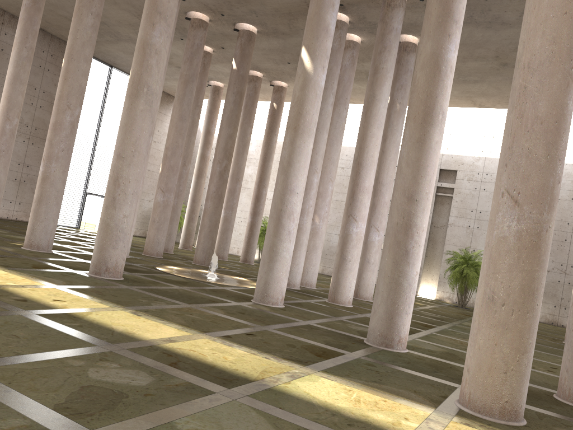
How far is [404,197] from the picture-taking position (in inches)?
388

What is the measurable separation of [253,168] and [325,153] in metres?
14.9

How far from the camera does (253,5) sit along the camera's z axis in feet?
63.8

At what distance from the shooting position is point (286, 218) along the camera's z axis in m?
12.7

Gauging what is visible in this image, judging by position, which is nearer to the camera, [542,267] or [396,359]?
[542,267]

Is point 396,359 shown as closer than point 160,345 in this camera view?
No

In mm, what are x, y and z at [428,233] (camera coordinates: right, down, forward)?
(8162, 1074, 28441)

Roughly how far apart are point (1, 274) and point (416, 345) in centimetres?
875

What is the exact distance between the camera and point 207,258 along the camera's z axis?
20971 millimetres

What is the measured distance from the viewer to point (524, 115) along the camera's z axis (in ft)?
21.3

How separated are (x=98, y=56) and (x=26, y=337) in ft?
91.0

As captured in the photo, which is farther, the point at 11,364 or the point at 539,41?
the point at 539,41

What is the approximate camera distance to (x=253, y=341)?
811cm

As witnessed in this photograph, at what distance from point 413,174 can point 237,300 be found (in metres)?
5.50

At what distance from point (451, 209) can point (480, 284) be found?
22261 mm

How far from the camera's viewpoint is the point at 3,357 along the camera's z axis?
5.12 meters

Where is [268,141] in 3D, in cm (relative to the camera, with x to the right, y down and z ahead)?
(-103, -415, 2818)

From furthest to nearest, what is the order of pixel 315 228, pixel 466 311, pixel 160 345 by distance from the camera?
pixel 466 311 → pixel 315 228 → pixel 160 345

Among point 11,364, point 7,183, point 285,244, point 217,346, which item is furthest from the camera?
point 7,183

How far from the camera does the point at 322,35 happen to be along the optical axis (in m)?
13.0

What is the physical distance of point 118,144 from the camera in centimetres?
1222

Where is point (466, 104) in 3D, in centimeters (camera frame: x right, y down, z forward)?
(949, -583, 2618)

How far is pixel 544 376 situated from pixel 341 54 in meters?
13.3
